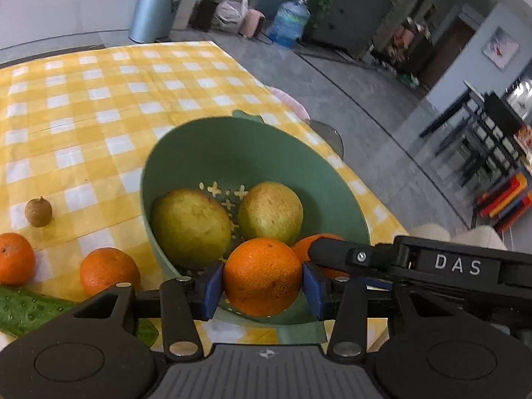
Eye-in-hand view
Teleop here, how wide is the orange seen at <262, 271> so I can set the jaws? A rough figure will do.

4 cm

Say which is more distant from the camera: the orange seen at <262, 271> or the small brown fruit seen at <38, 209>.

the small brown fruit

